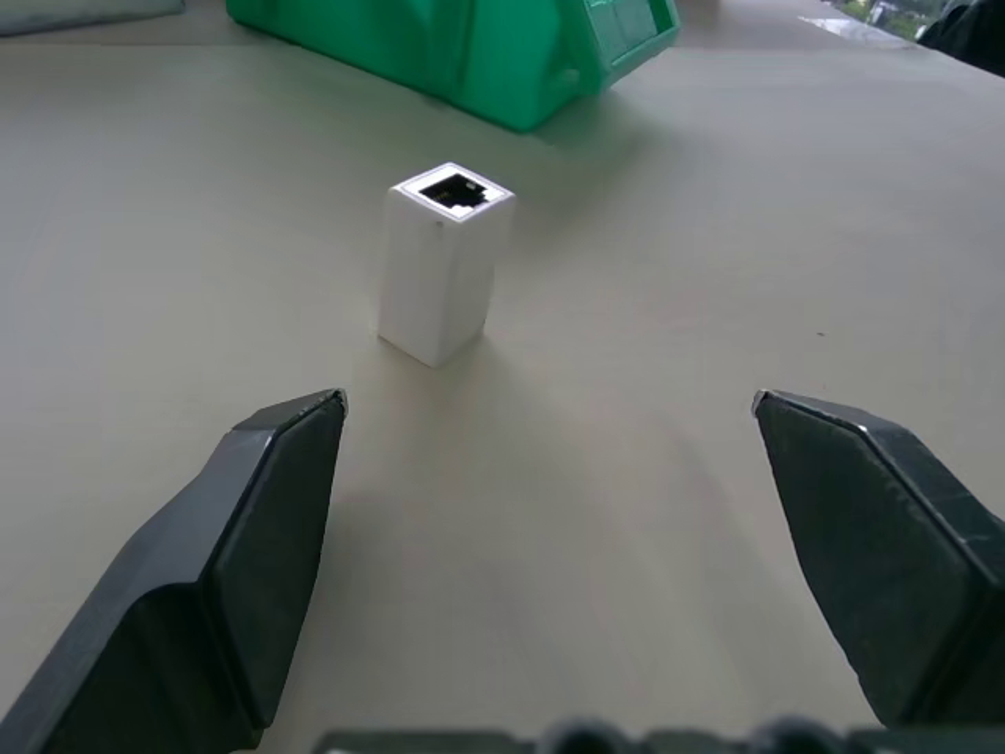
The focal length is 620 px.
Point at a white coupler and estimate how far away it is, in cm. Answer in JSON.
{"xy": [443, 261], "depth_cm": 11.5}
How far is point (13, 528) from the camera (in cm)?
8.6
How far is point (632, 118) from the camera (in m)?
0.267
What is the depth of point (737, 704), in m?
0.088
